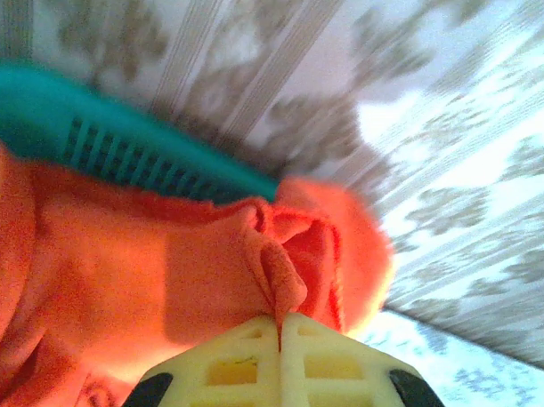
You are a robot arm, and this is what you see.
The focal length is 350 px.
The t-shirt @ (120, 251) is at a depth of one hundred seventy-two millimetres.
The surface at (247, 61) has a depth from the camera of two hundred seven millimetres.
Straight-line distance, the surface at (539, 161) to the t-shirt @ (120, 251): two hundred seventy-eight millimetres.
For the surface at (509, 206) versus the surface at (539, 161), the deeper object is the surface at (509, 206).
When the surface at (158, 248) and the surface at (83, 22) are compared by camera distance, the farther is the surface at (83, 22).
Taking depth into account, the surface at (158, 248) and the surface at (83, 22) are one hundred forty millimetres apart.
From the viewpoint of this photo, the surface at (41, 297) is one hundred seventy-eight millimetres away.
